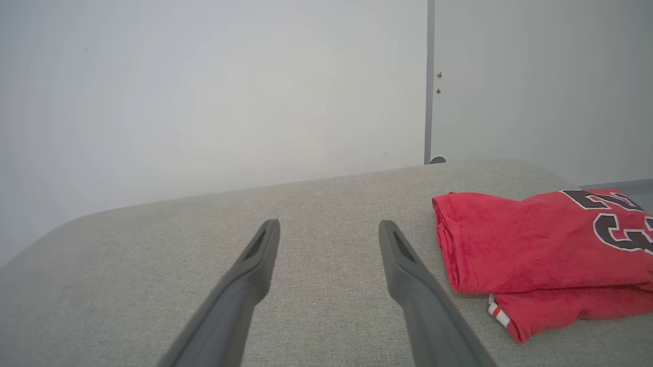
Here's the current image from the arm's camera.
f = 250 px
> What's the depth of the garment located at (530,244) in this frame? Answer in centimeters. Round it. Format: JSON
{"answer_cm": 24}
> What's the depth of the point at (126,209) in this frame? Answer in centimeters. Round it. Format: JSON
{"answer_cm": 59}
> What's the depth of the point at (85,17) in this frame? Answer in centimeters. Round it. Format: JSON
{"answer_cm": 54}
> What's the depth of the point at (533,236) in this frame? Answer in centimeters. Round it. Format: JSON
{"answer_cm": 24}
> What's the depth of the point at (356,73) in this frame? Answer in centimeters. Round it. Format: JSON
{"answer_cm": 59}
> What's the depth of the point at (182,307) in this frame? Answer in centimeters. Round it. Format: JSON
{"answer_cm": 28}
